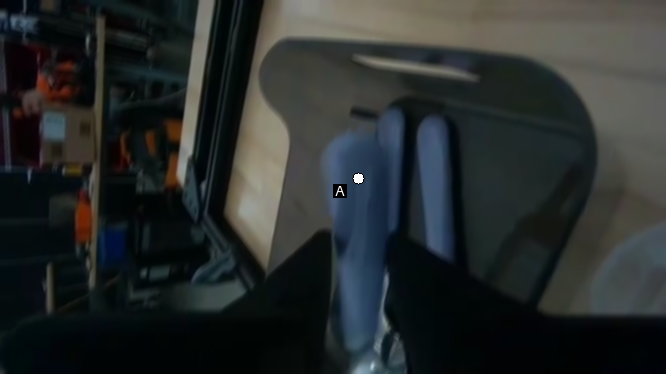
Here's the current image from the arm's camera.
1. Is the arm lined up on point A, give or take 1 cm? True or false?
False
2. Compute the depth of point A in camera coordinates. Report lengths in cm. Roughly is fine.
Depth: 10 cm.
